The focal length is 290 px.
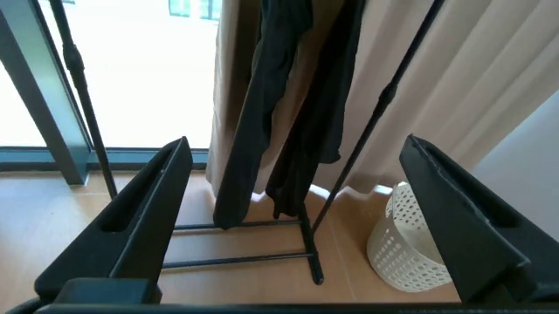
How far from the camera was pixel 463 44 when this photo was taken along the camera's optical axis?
91.9 cm

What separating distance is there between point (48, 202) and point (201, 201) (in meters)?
0.670

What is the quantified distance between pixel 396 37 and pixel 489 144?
2.394ft

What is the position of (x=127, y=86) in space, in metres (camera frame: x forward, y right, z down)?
(1.223, -0.643, -0.306)

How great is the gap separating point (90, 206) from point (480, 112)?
1715 mm

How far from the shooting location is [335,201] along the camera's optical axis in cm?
152.6

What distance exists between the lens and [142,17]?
1.012 meters

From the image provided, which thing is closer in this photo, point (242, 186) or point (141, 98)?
point (242, 186)

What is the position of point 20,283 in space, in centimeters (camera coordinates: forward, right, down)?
(102.7, -93.1, 45.9)

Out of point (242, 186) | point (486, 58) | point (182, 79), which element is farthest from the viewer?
point (182, 79)

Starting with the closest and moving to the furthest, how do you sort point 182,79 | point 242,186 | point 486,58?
1. point 242,186
2. point 486,58
3. point 182,79

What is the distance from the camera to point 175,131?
1.440m

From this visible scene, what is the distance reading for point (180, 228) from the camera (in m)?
1.240

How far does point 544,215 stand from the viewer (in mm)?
1281

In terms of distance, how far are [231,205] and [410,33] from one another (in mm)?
748

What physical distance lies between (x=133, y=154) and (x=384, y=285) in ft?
4.448

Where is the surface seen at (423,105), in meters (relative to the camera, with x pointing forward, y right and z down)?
(1.068, 0.554, -0.198)

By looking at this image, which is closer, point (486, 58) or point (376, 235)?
point (486, 58)

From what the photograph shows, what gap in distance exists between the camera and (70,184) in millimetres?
1359

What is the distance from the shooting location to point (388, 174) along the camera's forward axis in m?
1.345

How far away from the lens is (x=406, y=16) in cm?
83.4

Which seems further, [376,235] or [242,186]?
[376,235]

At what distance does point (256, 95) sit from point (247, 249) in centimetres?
87.7
